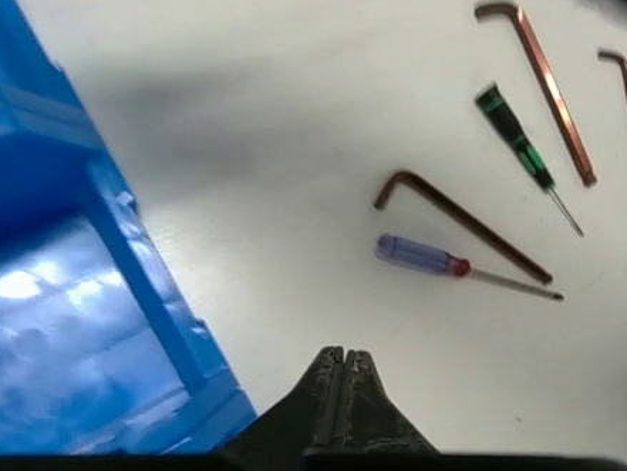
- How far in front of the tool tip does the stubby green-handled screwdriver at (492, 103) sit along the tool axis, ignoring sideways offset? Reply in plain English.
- Counting only the direction the gripper points, the stubby green-handled screwdriver at (492, 103) is ahead of the jaw tips by 326 mm.
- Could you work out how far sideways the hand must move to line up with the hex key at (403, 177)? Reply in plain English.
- The off-center distance of the hex key at (403, 177) from the gripper centerline is 31 mm to the right.
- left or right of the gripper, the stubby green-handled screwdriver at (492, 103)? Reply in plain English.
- Relative to the gripper, the stubby green-handled screwdriver at (492, 103) is on the right.
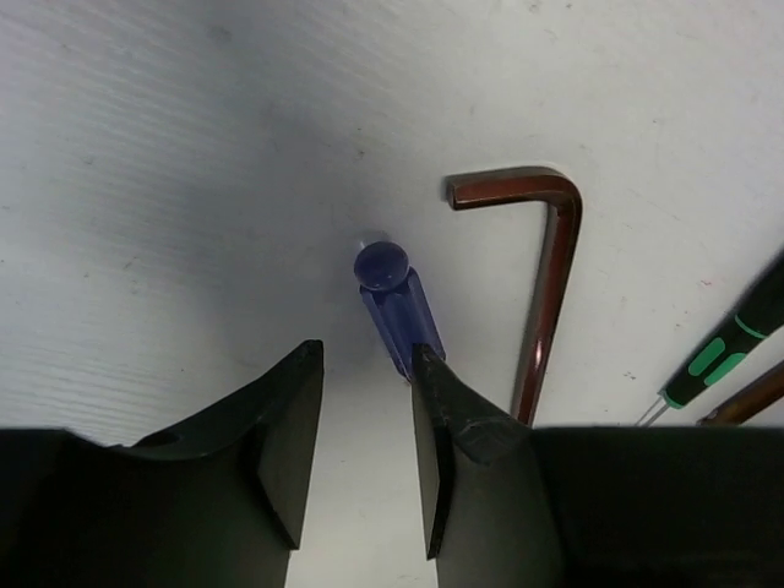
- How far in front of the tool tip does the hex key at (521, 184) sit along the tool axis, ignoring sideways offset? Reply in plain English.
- Counting only the direction the gripper points, the hex key at (521, 184) is ahead of the jaw tips by 26 mm.
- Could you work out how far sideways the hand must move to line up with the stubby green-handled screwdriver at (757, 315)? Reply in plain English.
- The off-center distance of the stubby green-handled screwdriver at (757, 315) from the gripper centerline is 147 mm to the right.
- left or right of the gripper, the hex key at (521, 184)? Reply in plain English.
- Relative to the gripper, the hex key at (521, 184) is on the right.
